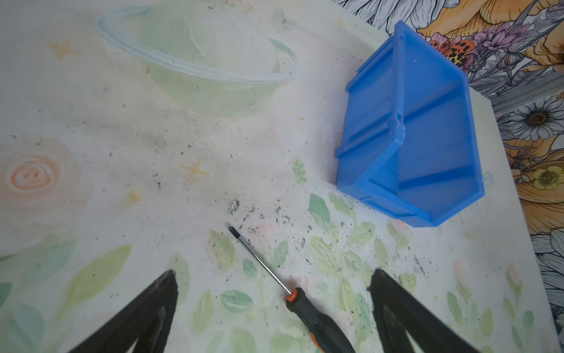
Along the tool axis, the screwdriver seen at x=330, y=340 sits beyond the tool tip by 0.052 meters.
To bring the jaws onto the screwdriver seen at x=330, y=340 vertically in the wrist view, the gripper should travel 0.160 meters down.
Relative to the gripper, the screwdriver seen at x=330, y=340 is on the right.
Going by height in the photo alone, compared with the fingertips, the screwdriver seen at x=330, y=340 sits lower.
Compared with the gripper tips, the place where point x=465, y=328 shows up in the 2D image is lower.
